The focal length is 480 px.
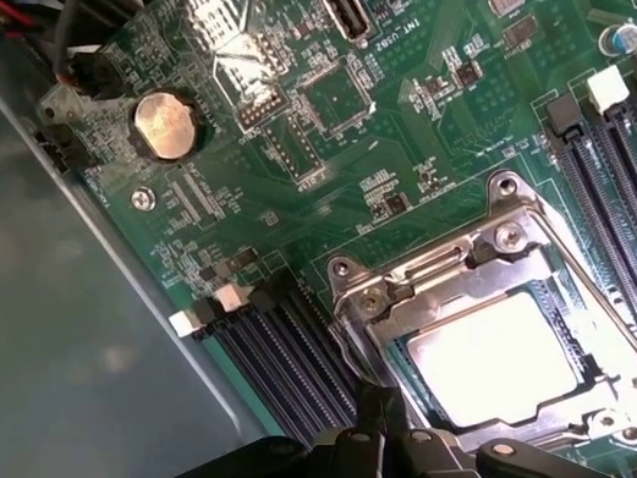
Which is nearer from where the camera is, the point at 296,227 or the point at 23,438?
the point at 23,438

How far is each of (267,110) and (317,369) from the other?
0.290ft

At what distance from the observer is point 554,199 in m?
0.133

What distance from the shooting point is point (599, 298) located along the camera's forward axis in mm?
121

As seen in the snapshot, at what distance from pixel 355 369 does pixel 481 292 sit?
0.053 meters

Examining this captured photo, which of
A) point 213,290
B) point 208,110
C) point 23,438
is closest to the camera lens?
point 23,438

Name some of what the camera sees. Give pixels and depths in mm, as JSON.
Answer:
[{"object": "metal-framed socket", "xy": [508, 242], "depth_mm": 135}, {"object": "cpu", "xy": [495, 358], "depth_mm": 146}, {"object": "green motherboard", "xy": [356, 138], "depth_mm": 141}]

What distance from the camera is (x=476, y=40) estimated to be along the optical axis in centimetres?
12.5

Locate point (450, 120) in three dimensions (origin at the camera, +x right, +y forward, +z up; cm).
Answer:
(3.7, 13.3, 3.3)

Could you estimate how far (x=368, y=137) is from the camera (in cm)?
14.0

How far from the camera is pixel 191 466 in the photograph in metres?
0.154

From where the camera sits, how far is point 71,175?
16.5cm

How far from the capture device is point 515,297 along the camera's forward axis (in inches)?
5.44

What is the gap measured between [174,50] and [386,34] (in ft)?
0.207

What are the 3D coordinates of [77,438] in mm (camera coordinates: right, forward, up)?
(-63, 127, -53)

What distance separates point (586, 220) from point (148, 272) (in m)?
0.144

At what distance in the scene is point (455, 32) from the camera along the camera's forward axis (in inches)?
4.96

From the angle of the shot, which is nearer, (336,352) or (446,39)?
(446,39)
